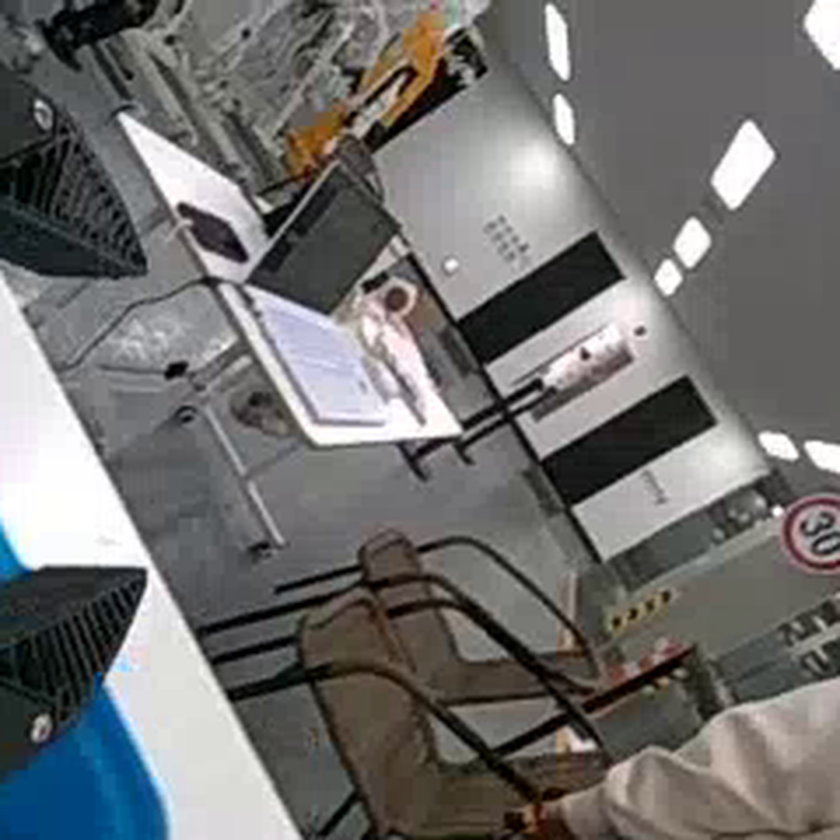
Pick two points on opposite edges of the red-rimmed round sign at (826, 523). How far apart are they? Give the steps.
Actual size ≈ 44.3 cm
Edges: (826, 495), (826, 572)
Size in pixels = 572 − 495 = 77 px
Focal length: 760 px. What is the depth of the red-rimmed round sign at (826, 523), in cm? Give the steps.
Distance = focal length × actual size / size in pixels = 760 × 44.3 / 77 = 437.2 cm
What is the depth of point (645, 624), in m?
7.608
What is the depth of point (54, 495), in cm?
43.9
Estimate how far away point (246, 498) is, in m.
2.267
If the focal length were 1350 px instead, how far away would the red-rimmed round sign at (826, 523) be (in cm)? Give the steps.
Distance = focal length × actual size / size in pixels = 1350 × 44.3 / 77 = 776.7 cm
